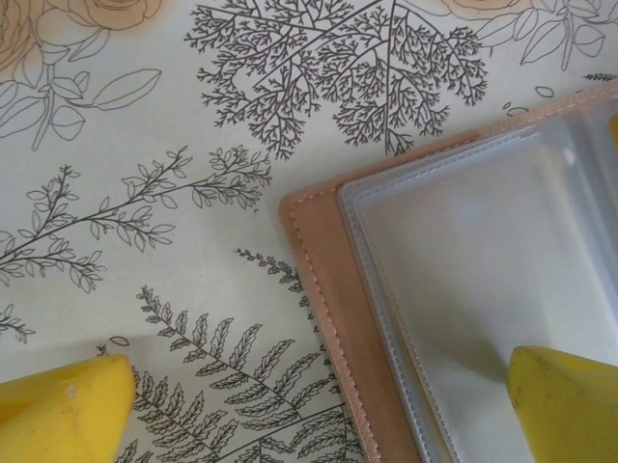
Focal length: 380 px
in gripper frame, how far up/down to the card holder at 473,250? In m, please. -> 0.021 up
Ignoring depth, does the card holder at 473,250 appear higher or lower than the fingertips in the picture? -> higher
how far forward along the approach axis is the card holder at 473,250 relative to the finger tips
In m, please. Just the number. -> 0.024
